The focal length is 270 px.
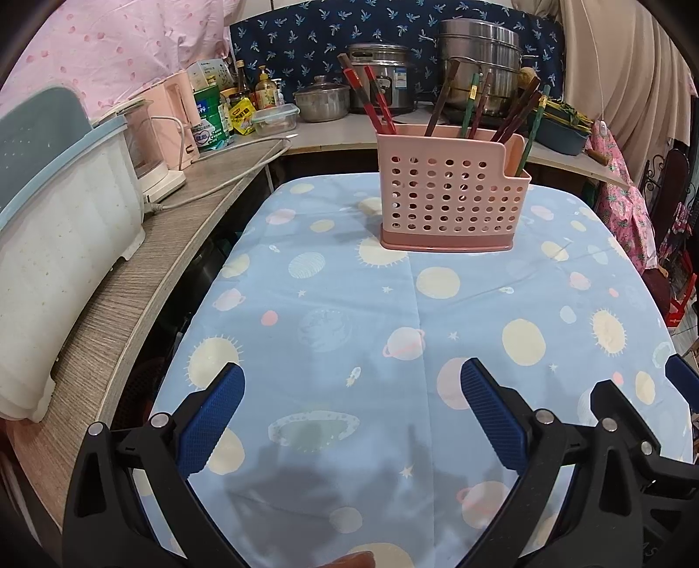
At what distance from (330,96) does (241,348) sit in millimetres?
764

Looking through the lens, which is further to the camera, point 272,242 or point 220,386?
point 272,242

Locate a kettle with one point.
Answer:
(175, 127)

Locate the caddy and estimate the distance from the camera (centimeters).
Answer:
[455,197], 27.1 centimeters

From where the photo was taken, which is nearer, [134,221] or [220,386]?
[220,386]

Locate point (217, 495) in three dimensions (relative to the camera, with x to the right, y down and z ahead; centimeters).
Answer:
(-11.0, 17.6, 15.0)

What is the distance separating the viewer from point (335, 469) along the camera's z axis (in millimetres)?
170

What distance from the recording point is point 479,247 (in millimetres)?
315

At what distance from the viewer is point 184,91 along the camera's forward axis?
39.1 cm

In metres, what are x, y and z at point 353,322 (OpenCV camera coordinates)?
(0.003, 0.038, 0.263)

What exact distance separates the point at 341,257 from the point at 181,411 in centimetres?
27.8

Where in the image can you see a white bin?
(57, 219)

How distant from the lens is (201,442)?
67 millimetres

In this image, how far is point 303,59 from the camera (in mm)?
826

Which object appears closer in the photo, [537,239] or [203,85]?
[537,239]

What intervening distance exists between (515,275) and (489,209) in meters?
0.085

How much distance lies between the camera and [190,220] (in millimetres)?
324

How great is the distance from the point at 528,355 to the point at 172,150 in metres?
0.746

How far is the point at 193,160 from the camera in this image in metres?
0.535

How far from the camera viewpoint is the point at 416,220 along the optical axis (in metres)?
0.303
